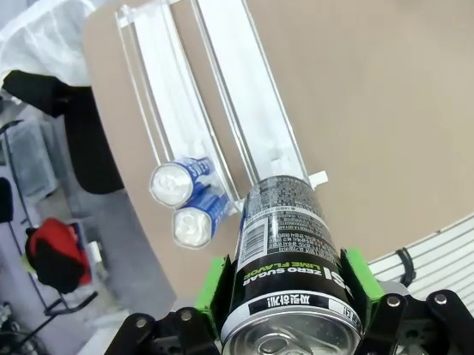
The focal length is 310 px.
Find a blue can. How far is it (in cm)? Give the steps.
Pixel: (197, 220)
Endpoints: (182, 206), (216, 228)
Span in pixels = √((216 - 182)² + (228 - 206)²) = 40 px
Actual span ≈ 4.7 cm
Distance from the camera = focal length × actual span / span in pixels = 310 × 4.7 / 40 = 36.4 cm
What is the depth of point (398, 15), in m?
0.443
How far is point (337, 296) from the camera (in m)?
0.104
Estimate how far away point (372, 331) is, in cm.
8.5
